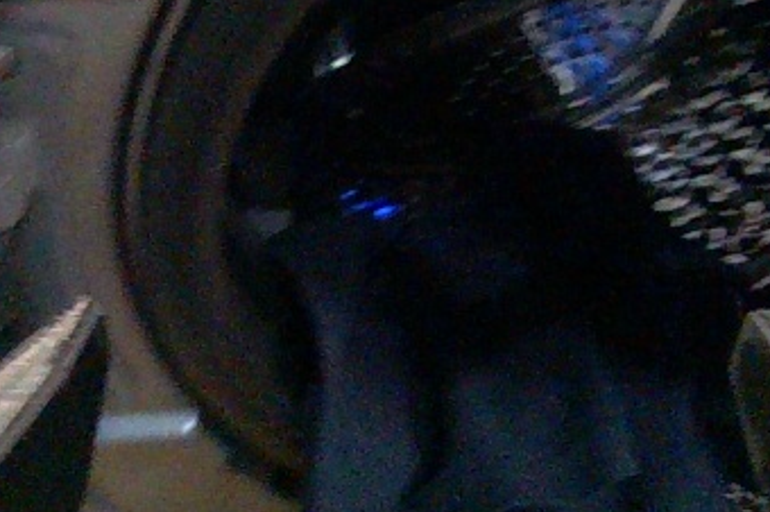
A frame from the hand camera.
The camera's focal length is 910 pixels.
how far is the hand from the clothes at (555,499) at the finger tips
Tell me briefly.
roughly 320 millimetres
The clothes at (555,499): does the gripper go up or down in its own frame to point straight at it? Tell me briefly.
It's down.
